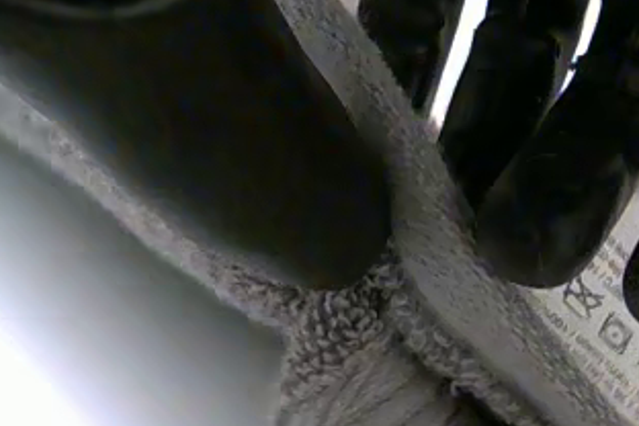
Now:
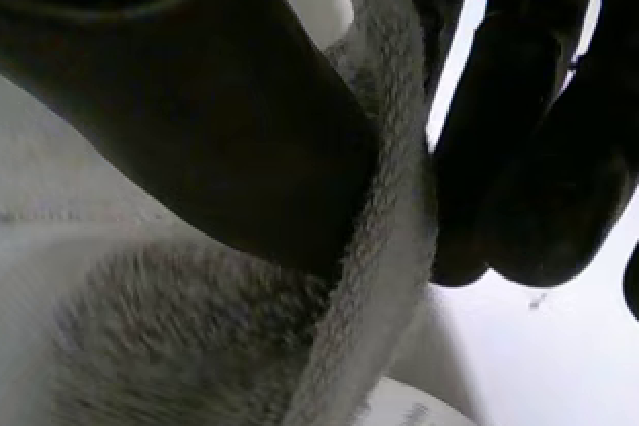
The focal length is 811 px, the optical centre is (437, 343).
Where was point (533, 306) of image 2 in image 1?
hidden
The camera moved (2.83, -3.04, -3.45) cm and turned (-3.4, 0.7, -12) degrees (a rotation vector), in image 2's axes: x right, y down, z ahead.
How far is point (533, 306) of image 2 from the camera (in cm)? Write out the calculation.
In image 1: hidden, so can't triangulate
Estimated depth ≈ 45.3 cm
